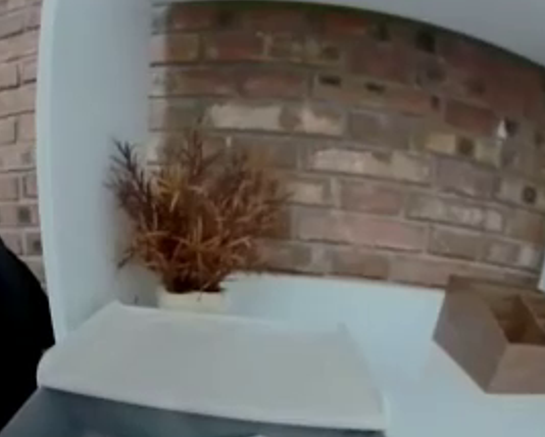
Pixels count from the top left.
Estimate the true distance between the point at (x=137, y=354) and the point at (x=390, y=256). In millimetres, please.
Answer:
roughly 475 millimetres
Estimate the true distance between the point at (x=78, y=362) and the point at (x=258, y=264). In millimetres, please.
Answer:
roughly 385 millimetres
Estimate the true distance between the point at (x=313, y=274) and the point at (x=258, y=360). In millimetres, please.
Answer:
roughly 337 millimetres
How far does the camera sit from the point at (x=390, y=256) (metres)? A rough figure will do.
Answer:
roughly 0.56 metres
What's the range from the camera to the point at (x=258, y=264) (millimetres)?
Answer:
roughly 540 millimetres
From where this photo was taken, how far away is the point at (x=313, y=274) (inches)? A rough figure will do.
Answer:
roughly 22 inches
